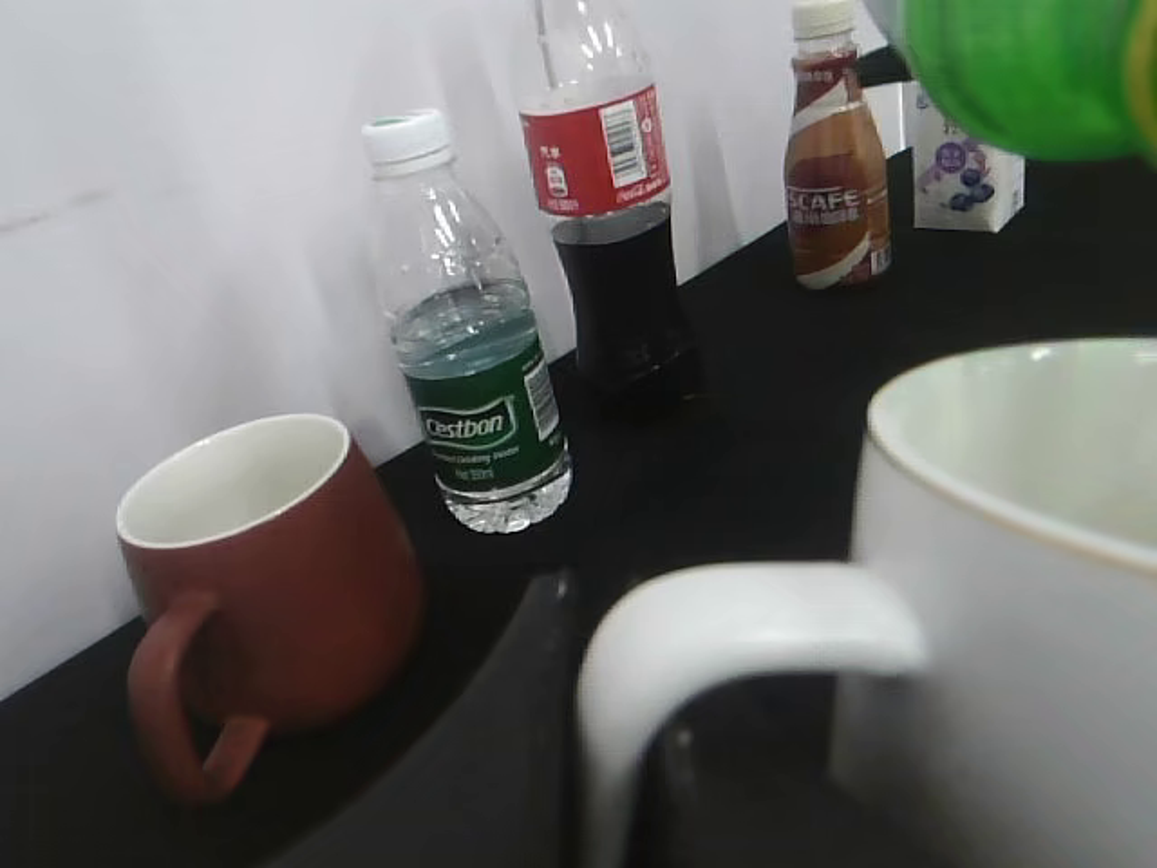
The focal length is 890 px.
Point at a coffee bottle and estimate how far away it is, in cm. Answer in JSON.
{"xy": [834, 152], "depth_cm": 45.4}
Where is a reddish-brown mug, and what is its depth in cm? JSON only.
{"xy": [263, 577], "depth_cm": 24.8}
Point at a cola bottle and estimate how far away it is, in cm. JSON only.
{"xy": [606, 201], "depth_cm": 35.4}
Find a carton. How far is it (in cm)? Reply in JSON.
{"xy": [968, 170], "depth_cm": 50.2}
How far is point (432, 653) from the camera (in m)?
0.294
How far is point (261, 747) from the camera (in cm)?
27.0
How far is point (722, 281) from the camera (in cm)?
53.5
